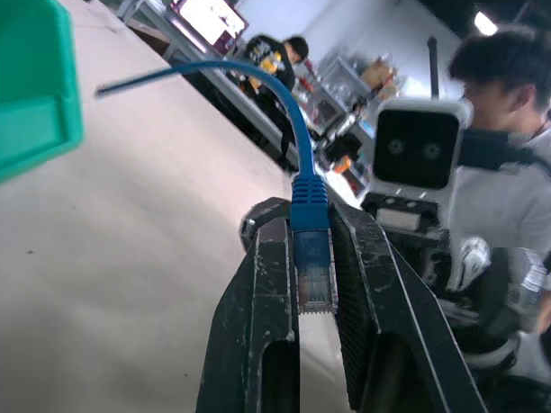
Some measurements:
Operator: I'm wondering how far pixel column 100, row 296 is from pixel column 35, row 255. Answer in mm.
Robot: approx. 30 millimetres
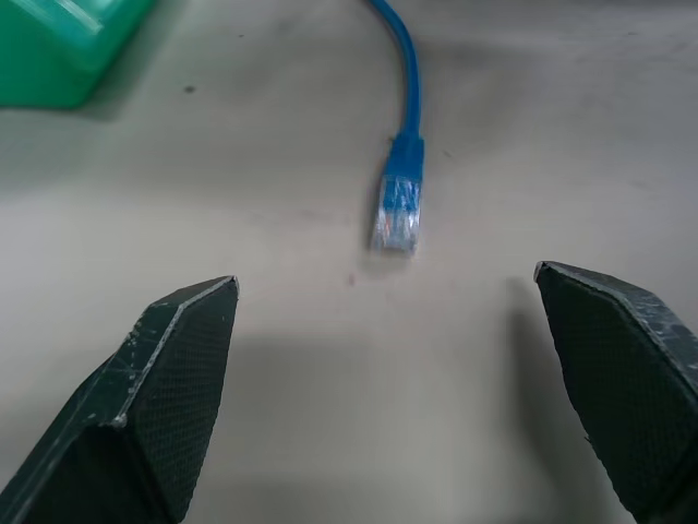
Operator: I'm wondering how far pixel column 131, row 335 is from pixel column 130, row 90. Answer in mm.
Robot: approx. 120 millimetres
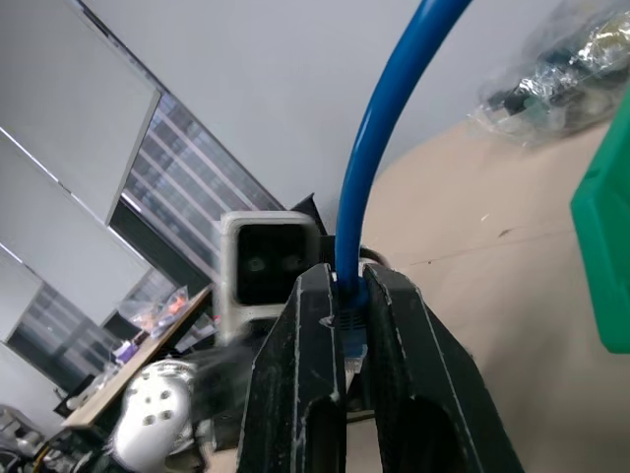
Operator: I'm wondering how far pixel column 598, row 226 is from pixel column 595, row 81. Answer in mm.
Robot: approx. 226 millimetres
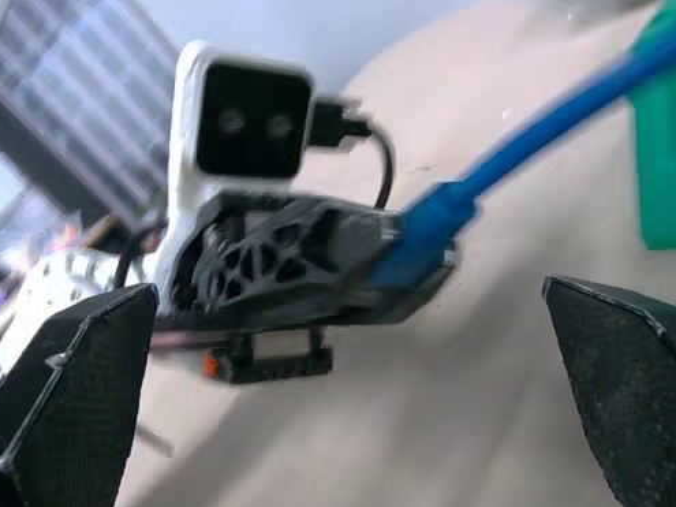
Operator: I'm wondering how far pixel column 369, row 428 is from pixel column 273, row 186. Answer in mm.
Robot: approx. 108 millimetres
